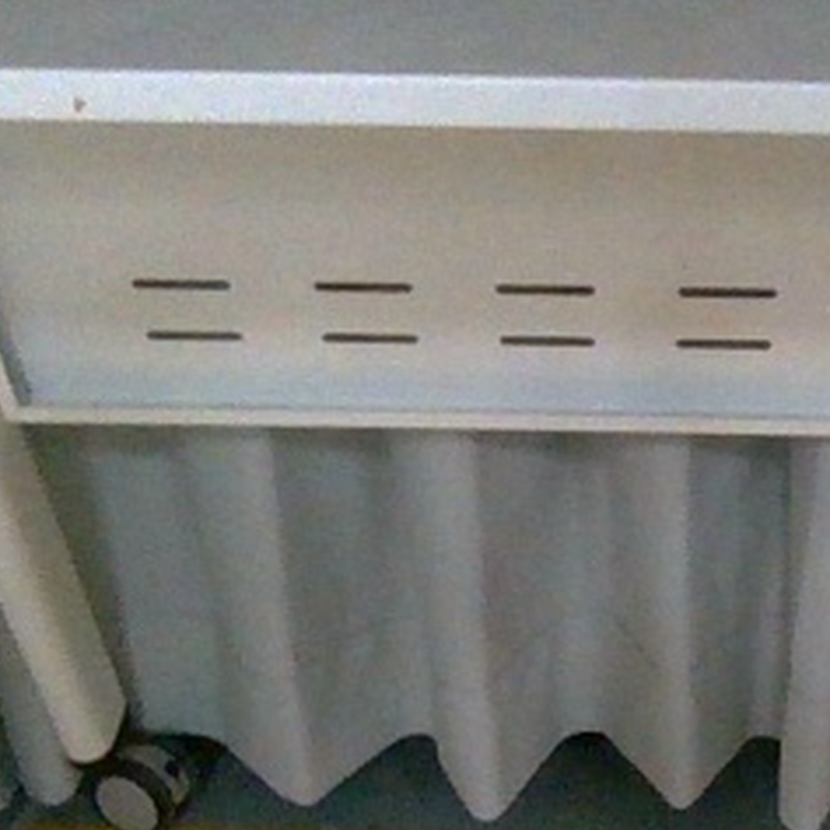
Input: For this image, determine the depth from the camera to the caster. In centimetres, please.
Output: about 88.8 centimetres
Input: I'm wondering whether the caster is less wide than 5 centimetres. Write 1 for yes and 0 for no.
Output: 0
